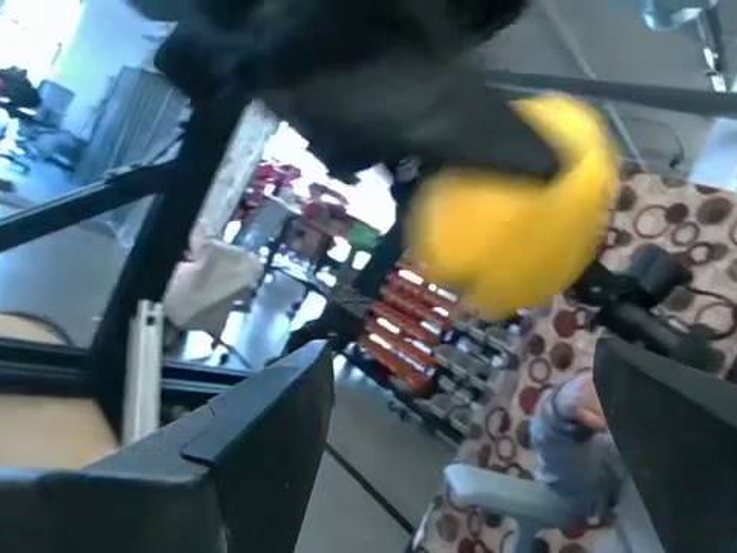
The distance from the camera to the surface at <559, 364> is one hundred twenty-six centimetres.
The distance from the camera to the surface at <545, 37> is two hundred seventy-three centimetres.
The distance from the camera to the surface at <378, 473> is two hundred thirty-four centimetres.
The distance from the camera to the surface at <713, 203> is one hundred twenty-six centimetres.
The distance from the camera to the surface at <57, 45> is three hundred twenty-four centimetres.
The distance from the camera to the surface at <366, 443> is two hundred sixty-two centimetres.
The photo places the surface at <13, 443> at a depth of thirty-nine centimetres.
